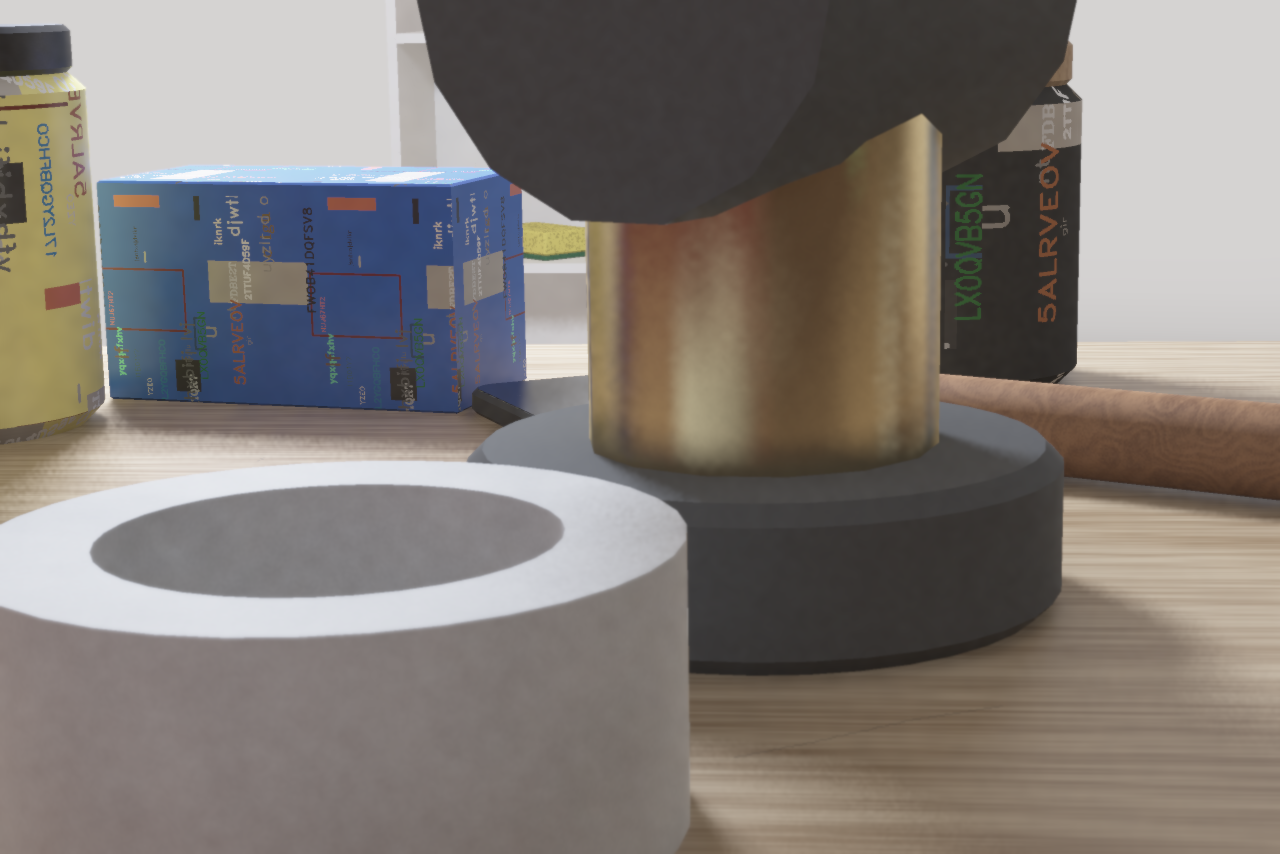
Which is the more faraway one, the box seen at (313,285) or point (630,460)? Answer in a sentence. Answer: It's the box seen at (313,285).
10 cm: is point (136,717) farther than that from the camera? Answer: yes
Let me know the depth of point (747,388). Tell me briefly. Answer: Maybe 45.7 cm.
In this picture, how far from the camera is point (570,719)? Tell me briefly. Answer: Depth: 32.5 cm.
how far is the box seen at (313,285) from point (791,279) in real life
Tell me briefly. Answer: Estimated: 30.8 cm.
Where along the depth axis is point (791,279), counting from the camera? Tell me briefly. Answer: Looks like 45.2 cm.
